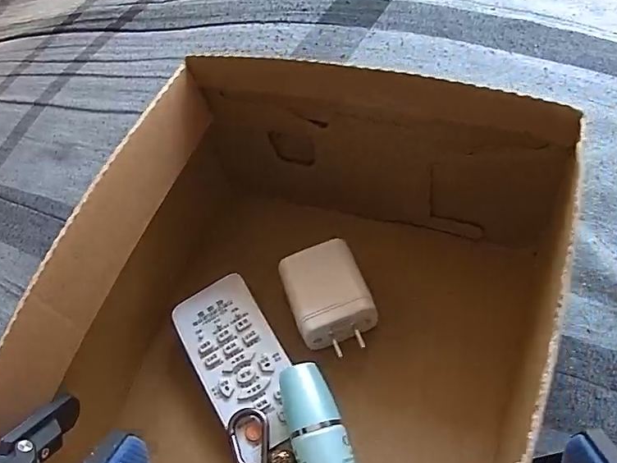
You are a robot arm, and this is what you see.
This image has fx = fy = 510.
Measured side to side, is the white plug charger @ (x=329, y=298) larger than 0.02 m?

yes

